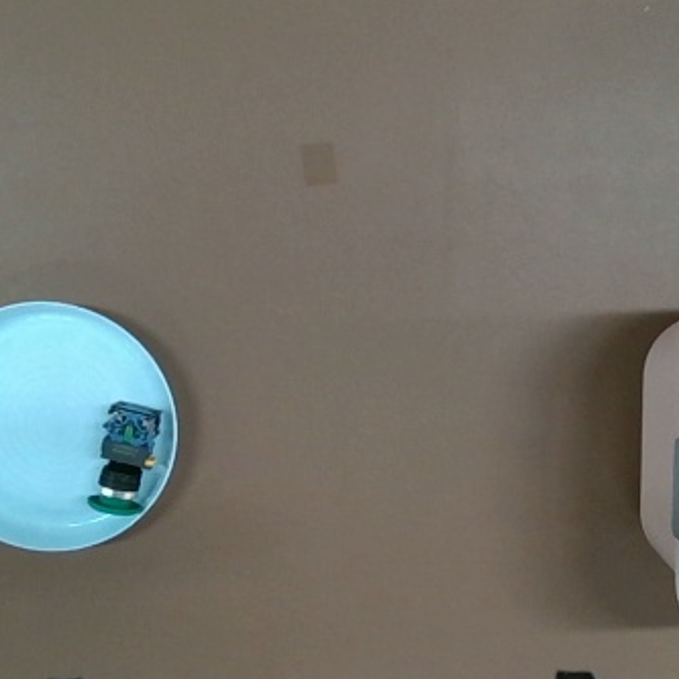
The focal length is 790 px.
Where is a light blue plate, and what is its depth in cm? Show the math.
Pixel: (23, 386)
Edge pixels: (46, 302), (46, 549)
Span in the image = 549 - 302 = 247 px
Physical span ≈ 18.3 cm
Distance from the camera = focal length * physical span / span in the image = 790 * 18.3 / 247 = 58.5 cm
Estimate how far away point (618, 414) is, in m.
0.611
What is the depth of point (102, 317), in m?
0.559
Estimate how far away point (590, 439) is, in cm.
61.3
